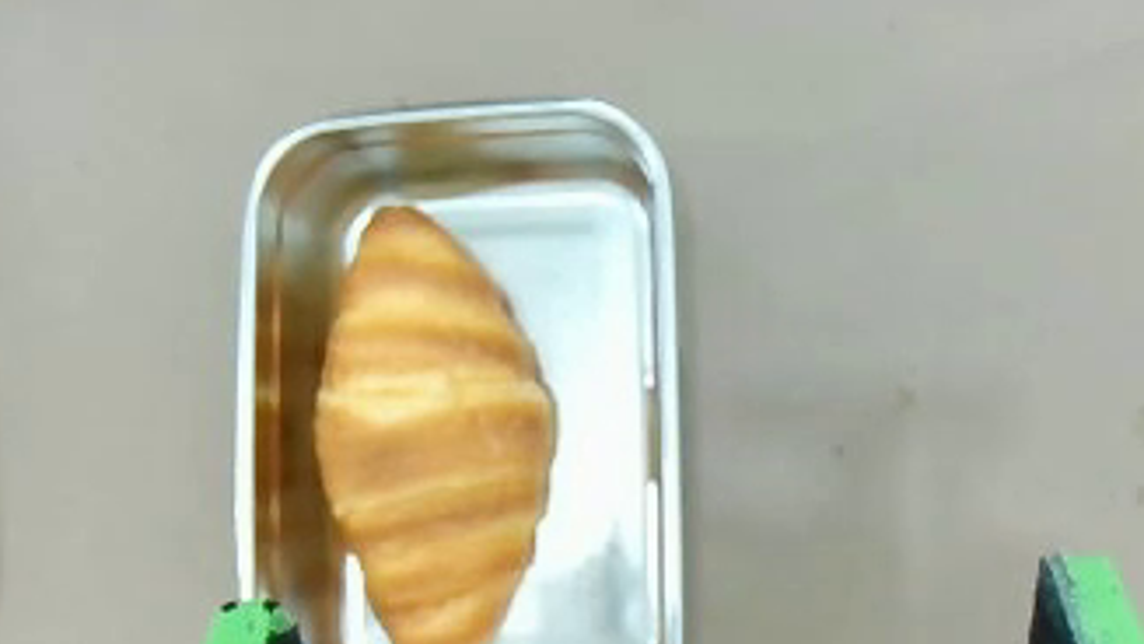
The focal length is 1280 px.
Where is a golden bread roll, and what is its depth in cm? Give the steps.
Location: (432, 414)
Edge pixels: (316, 434), (550, 458)
Apparent span = √((550 − 316)² + (458 − 434)²) = 235 px
Actual span ≈ 6.8 cm
Depth = focal length × actual span ÷ apparent span = 1280 × 6.8 ÷ 235 = 37.0 cm
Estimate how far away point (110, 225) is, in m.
0.430
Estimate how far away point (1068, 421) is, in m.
0.382
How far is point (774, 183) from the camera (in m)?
0.403
